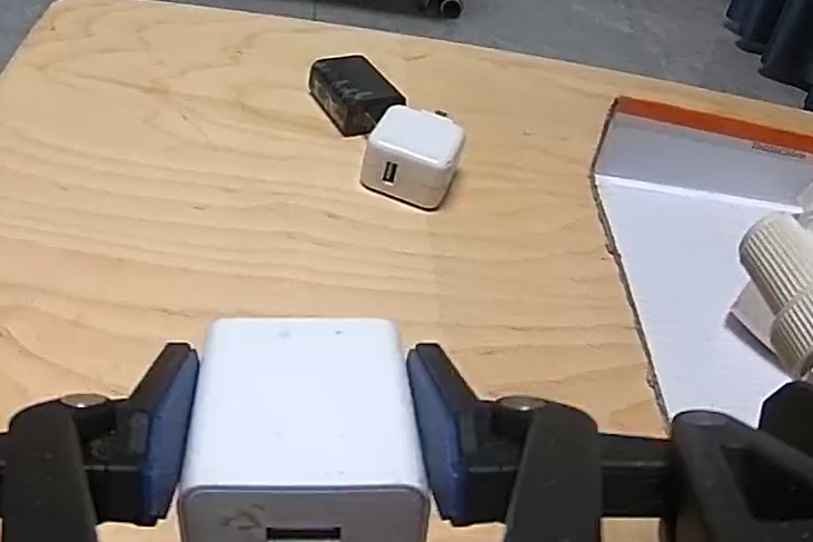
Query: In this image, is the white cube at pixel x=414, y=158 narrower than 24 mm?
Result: nope
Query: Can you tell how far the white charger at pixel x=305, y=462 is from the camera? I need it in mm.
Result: ~109 mm
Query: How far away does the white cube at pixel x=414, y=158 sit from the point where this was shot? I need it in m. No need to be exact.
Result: ~0.31 m
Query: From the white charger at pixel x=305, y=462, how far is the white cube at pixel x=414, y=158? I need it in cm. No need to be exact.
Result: ~21 cm
